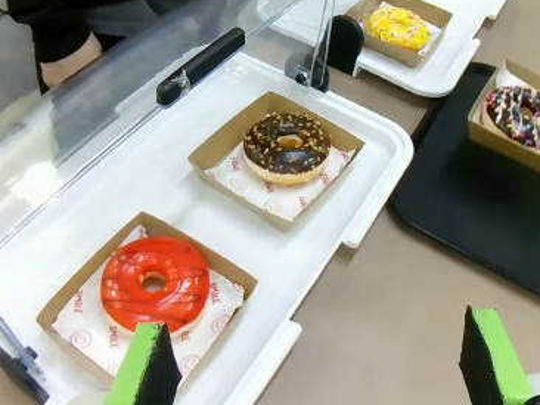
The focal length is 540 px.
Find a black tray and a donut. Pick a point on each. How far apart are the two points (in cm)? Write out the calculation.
Black tray: at (534, 229), depth ≈ 56.2 cm
Donut: at (170, 263), depth ≈ 44.3 cm
Offset across the image ≈ 38.3 cm
Depth offset = 56.2 - 44.3 = 11.9 cm
Distance = √(offset across the image² + depth offset²) = √(38.3² + 11.9²) = 40.1 cm
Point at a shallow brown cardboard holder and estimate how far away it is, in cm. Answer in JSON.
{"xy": [222, 142], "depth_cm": 55.9}
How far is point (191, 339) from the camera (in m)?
0.423
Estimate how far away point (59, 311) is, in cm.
42.7
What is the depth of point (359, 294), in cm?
48.7
